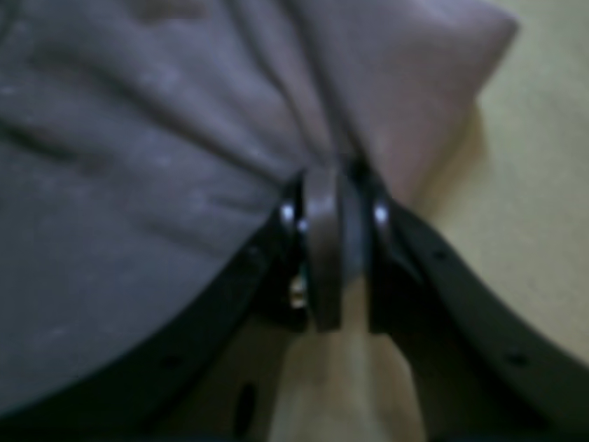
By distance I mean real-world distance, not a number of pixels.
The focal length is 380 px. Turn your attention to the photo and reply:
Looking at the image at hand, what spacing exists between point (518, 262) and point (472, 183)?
0.033 metres

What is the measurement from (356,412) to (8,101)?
171 millimetres

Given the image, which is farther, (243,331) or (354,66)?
(354,66)

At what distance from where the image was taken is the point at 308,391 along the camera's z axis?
0.141 meters

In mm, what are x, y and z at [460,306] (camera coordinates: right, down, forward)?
(29, 15, 64)

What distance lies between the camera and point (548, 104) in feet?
0.413

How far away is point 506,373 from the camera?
0.163 feet

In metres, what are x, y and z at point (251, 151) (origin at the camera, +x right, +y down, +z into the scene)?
(-0.014, -0.024, 0.136)

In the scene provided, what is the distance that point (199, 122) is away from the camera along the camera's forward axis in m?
0.141

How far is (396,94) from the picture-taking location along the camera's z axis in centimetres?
12.2

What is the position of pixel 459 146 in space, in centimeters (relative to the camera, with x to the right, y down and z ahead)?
(6.0, -2.7, 13.3)

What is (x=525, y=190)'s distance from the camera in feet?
0.417

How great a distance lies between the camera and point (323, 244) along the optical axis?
93 mm

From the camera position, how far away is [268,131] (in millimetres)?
135

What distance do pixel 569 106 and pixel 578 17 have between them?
3.2 centimetres

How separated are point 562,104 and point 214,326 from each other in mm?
136

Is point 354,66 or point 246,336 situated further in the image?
point 354,66

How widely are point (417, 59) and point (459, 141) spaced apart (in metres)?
0.033

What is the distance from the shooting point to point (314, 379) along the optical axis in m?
0.141

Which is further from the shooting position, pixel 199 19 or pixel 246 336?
pixel 199 19

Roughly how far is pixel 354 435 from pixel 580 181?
12.1 cm
